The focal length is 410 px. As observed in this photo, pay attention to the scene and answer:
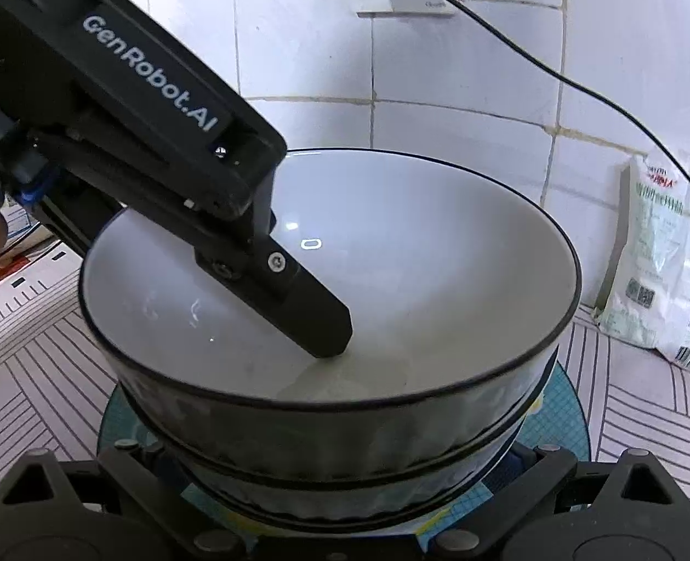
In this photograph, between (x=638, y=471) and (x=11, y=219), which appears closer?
(x=638, y=471)

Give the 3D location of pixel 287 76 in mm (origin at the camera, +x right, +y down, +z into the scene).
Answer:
(-52, -193, 349)

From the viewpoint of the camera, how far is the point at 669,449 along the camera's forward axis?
0.165m

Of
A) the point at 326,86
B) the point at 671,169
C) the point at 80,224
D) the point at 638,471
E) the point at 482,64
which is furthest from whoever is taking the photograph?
the point at 326,86

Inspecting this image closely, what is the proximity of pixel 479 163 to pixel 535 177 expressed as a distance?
45mm

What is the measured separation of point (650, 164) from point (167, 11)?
0.497 meters

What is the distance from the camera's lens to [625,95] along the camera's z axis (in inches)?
8.37

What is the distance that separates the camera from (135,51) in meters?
0.058

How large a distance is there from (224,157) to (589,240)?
29.1cm

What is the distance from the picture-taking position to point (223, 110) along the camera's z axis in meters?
0.069

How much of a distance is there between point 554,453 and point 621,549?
0.036m

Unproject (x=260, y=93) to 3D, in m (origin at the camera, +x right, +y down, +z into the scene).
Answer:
(-0.082, -0.187, 0.372)

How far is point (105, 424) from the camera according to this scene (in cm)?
13.1

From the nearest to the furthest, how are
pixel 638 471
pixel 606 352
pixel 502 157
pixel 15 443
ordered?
pixel 638 471 → pixel 15 443 → pixel 606 352 → pixel 502 157

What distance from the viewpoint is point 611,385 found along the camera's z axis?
21.1 centimetres

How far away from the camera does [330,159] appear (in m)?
0.140

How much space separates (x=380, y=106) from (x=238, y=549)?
33.1cm

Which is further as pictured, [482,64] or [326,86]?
[326,86]

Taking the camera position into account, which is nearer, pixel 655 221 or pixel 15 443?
pixel 15 443

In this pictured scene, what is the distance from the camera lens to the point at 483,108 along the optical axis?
0.910ft

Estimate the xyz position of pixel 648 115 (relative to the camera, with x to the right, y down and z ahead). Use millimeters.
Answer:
(207, -121, 209)

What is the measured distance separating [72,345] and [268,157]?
0.859ft

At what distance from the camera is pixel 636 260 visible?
8.65 inches
